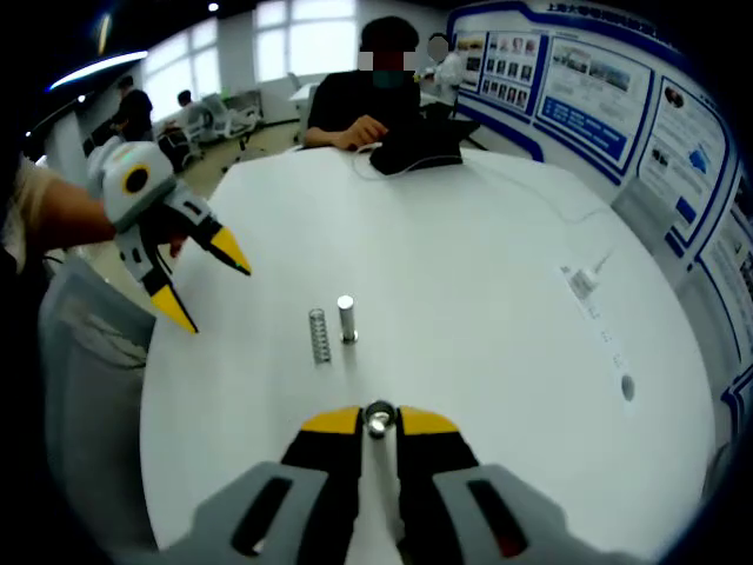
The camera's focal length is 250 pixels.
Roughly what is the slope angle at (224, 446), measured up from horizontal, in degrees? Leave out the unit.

0

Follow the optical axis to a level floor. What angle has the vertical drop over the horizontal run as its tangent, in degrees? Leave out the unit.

50

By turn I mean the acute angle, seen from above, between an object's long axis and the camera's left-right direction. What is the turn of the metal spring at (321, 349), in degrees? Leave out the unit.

76

